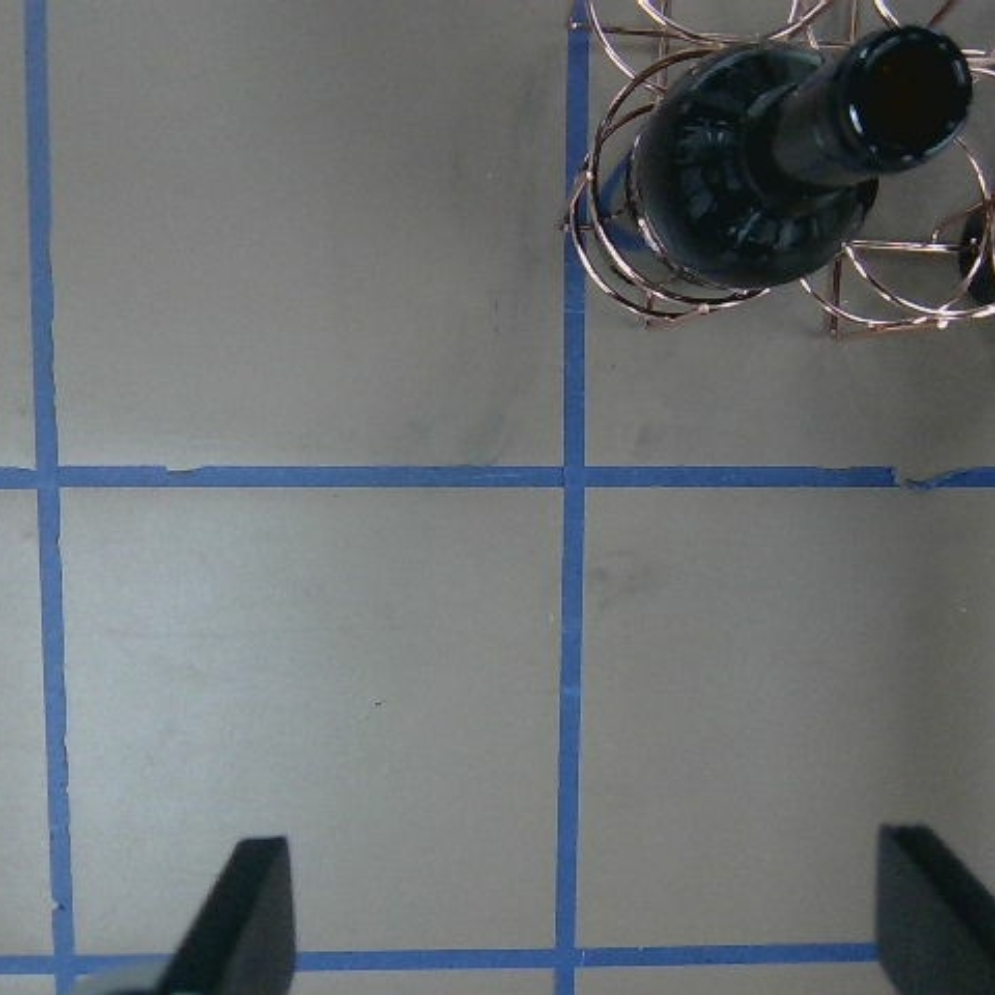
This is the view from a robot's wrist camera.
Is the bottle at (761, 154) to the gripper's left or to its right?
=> right
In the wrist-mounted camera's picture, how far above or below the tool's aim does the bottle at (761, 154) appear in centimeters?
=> up 13.7 cm
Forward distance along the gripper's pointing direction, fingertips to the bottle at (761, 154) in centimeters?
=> approx. 9.4 cm
